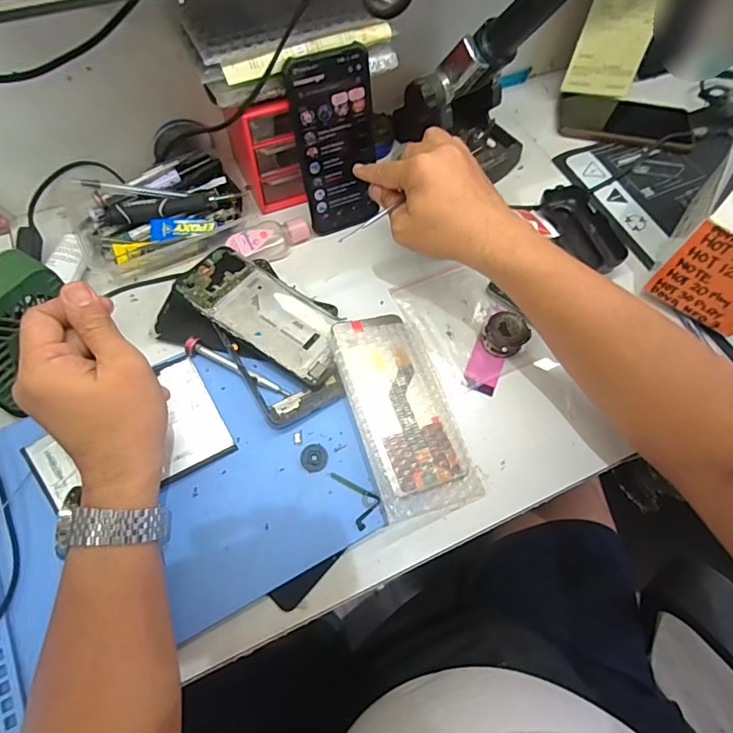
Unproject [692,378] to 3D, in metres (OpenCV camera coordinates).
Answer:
(0.223, 0.008, 0.327)

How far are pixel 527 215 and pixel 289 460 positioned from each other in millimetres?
366

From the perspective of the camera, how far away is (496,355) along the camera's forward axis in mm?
453

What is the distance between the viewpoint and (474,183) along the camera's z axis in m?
0.391

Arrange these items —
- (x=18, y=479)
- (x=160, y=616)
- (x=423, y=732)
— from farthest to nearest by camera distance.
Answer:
(x=18, y=479) > (x=423, y=732) > (x=160, y=616)

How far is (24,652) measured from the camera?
1.077ft

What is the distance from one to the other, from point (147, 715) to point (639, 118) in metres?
0.847

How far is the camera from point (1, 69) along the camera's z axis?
0.357m

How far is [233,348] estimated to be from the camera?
1.394 feet

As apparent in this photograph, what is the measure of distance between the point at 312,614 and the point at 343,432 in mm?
139

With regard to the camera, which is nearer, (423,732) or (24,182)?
(423,732)

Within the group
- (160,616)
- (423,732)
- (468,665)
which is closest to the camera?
(160,616)

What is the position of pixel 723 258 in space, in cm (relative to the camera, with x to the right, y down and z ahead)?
(30.8, -9.3, 41.3)

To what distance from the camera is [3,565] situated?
0.350 m

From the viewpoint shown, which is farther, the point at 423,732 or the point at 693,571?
the point at 693,571

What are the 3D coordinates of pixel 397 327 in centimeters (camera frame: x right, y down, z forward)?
(2.9, -3.6, 44.9)

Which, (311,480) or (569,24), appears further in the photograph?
(569,24)

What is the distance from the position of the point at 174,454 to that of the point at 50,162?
337mm

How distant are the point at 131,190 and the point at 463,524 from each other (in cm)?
44.6

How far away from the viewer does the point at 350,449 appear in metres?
0.402

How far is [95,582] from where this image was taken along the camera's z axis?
11.17 inches

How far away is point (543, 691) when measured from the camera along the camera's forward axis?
1.272 ft

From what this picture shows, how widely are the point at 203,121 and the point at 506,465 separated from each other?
47.4 cm
